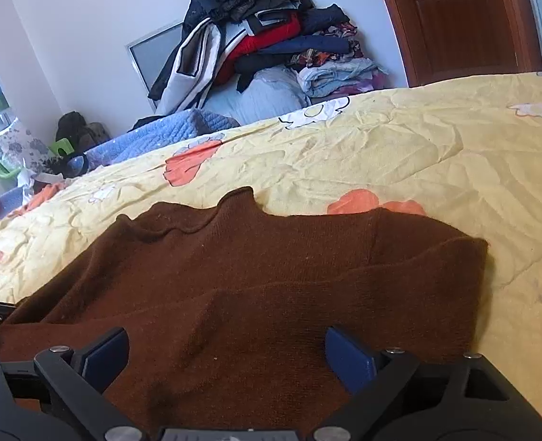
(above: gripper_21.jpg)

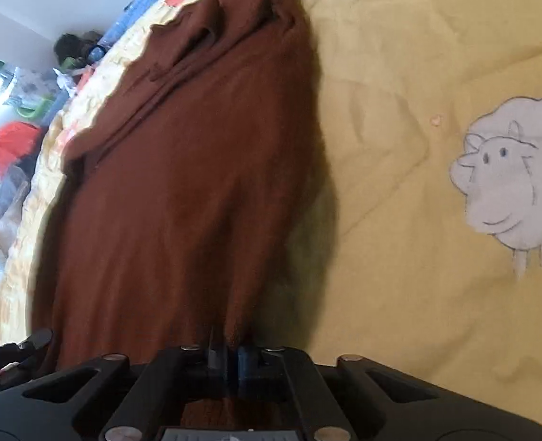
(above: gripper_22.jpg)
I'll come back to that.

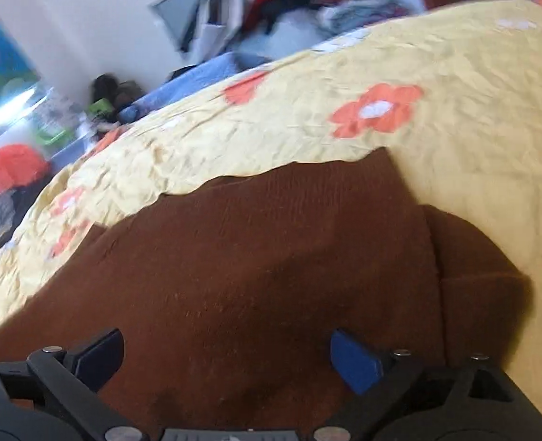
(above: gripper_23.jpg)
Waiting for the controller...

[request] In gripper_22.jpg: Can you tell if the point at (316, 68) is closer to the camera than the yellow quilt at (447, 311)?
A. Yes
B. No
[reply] B. No
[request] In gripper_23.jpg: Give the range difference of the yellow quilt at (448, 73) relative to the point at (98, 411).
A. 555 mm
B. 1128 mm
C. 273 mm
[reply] C. 273 mm
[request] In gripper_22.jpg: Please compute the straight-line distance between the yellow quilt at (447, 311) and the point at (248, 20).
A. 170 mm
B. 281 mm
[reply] B. 281 mm
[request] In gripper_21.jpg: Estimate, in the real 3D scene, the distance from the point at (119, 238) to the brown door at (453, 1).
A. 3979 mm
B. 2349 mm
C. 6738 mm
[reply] B. 2349 mm
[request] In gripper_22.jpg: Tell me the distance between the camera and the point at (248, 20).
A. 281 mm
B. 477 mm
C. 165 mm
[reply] A. 281 mm
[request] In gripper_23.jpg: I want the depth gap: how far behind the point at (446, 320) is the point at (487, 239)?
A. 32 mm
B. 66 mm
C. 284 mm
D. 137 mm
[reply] A. 32 mm
